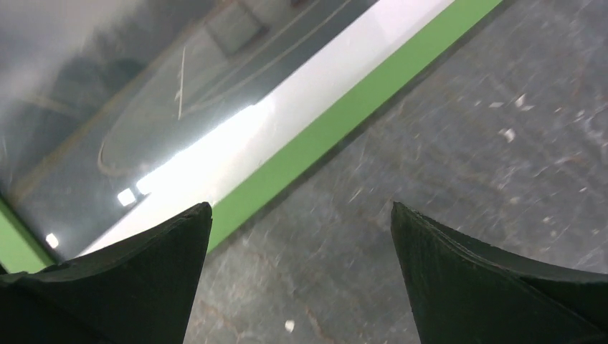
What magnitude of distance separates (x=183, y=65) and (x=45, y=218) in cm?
14.5

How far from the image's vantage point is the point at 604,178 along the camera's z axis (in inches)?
8.40

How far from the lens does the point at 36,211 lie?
21.4 centimetres

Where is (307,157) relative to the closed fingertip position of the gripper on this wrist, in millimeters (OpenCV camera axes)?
(5, -28, 57)

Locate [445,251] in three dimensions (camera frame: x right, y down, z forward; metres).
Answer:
(0.043, 0.024, 0.092)

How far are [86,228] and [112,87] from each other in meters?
0.101

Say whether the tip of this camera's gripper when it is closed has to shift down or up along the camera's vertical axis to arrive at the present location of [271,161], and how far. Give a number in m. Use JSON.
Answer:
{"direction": "up", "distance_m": 0.025}

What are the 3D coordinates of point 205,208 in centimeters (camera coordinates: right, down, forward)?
(-4.5, 1.6, 14.2)

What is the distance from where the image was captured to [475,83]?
0.705 ft

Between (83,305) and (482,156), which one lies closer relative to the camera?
(83,305)

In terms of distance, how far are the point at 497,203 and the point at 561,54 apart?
113 mm

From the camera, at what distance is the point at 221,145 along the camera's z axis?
0.694ft

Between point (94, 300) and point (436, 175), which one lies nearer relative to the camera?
point (94, 300)

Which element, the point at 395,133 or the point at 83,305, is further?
the point at 395,133

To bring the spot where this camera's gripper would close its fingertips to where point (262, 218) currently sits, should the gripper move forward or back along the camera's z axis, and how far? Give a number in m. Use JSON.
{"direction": "forward", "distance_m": 0.066}

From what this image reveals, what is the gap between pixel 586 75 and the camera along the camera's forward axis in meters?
0.214

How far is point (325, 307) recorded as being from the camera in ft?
0.704

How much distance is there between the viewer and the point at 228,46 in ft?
0.713

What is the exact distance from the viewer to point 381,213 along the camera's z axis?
0.215 meters

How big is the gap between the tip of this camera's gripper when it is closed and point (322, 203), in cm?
6.8

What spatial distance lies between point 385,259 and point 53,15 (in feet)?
0.958

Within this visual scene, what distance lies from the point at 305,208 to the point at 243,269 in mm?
61

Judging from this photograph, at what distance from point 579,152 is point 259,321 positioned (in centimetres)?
25.3

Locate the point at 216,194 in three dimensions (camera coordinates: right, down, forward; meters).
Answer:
(-0.058, 0.014, 0.210)

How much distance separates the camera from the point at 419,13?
21.3 centimetres
